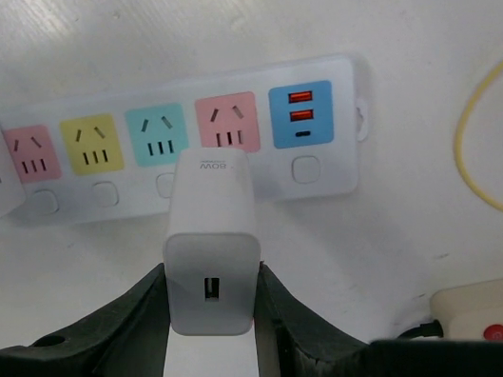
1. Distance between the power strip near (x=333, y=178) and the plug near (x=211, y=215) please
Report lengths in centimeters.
12.3 centimeters
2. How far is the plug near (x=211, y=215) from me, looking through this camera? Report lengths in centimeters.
12.3 centimeters
